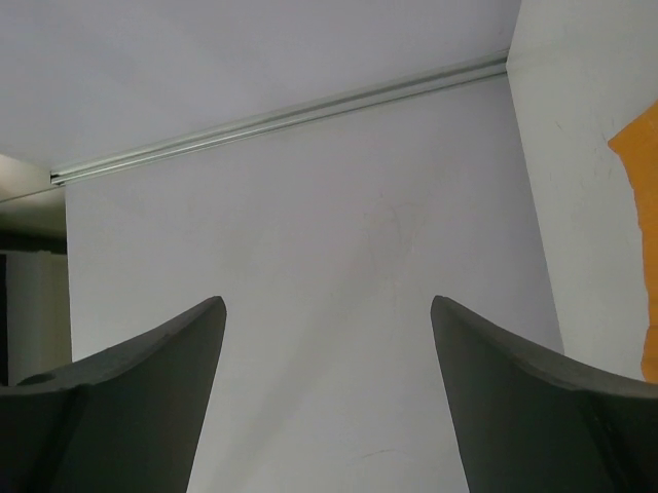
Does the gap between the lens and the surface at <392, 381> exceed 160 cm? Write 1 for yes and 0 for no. 0
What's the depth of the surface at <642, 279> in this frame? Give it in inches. 11.4 in
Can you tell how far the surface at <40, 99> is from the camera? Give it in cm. 60.3 cm
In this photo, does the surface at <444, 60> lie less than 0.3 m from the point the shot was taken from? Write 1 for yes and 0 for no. 0
